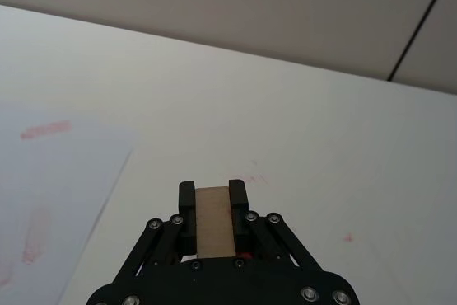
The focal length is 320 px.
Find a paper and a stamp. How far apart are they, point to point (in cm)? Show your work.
Paper: pixel (7, 190), depth ≈ 24.3 cm
Stamp: pixel (212, 221), depth ≈ 15.0 cm
Difference across the image ≈ 15.4 cm
Depth difference = 24.3 - 15.0 = 9.3 cm
Distance = √(difference across the image² + depth difference²) = √(15.4² + 9.3²) = 18.0 cm
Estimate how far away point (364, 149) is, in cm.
31.0
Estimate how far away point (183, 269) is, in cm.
10.9
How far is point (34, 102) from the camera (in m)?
0.308
